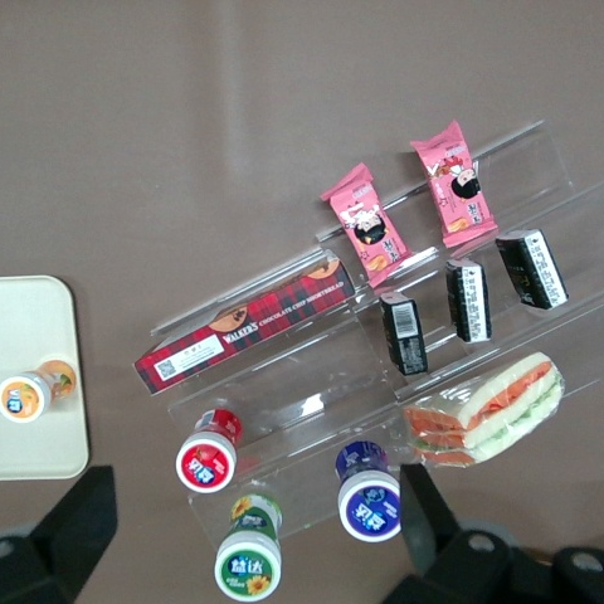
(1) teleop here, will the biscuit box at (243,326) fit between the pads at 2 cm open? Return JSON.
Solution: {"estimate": false}
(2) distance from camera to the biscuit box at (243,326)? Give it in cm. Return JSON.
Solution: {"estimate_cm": 49.3}
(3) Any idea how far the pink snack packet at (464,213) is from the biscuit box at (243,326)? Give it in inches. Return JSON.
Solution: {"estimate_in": 10.4}
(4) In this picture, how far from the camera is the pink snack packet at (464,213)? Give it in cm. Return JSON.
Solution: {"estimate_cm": 51.6}
